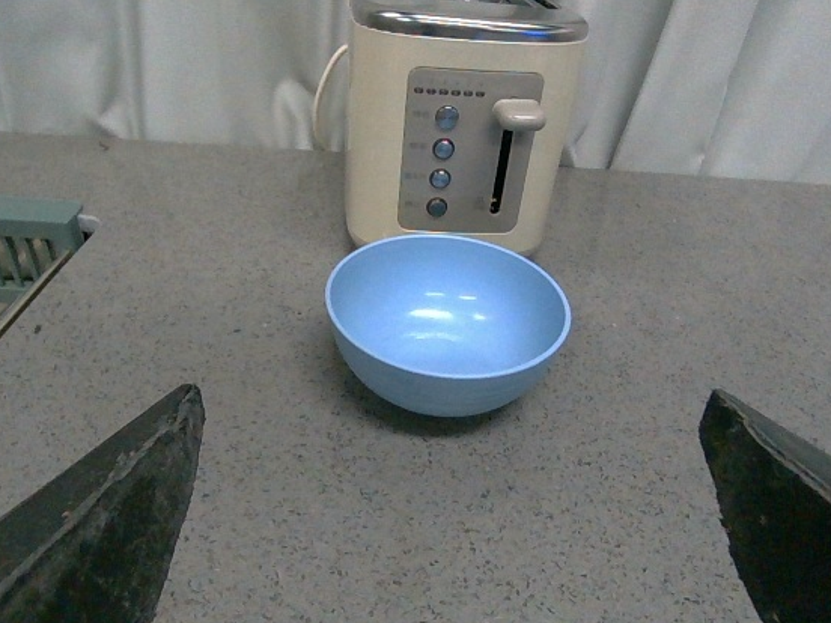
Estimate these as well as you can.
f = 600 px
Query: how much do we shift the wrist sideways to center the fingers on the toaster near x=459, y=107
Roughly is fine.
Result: right: 4cm
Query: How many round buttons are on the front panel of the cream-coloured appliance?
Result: There are four round buttons.
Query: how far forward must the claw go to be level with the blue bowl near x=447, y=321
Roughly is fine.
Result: 26cm
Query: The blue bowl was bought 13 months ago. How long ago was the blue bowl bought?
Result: 13 months ago
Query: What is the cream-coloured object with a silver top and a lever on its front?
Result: A toaster
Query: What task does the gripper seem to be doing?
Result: Reaching for the bowl
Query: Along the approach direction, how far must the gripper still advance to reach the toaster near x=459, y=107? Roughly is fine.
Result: 32cm
